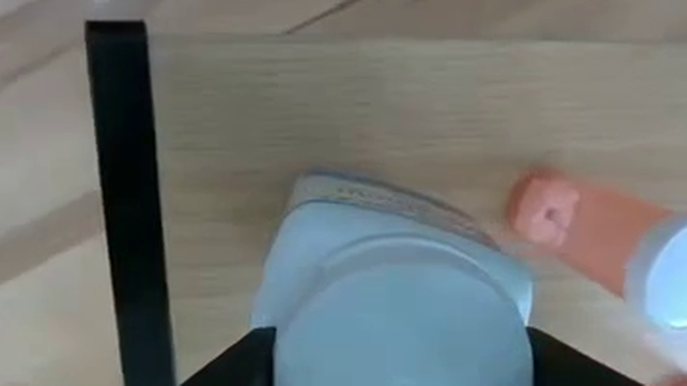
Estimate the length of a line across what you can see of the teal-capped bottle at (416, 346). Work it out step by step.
Real size ~ 4.8 cm
Edges: (252, 312), (531, 371)
Apparent size = sqrt((531 - 252)**2 + (371 - 312)**2) = 285 px
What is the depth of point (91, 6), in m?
0.282
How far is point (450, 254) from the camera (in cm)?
9.7
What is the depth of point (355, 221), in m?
0.112
